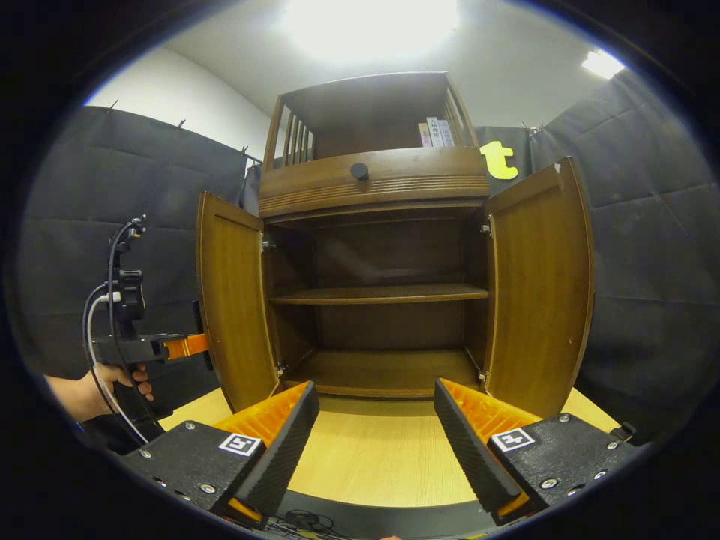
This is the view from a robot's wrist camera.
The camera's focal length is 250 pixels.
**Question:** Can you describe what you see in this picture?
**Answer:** A small brown wooden cabinet with its two doors open and its shelves empty stands on a pale wooden surface, with dark curtains around it, a gripper's jaws in the foreground and a hand holding another gripper device on the left.

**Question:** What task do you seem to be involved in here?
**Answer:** Opening or closing cabinet doors

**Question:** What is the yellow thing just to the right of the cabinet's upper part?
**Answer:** A yellow letter "t" shape

**Question:** camera to the spot at (x=372, y=450) distance pls
Answer in millimetres.
**Answer:** Looks like 394 millimetres.

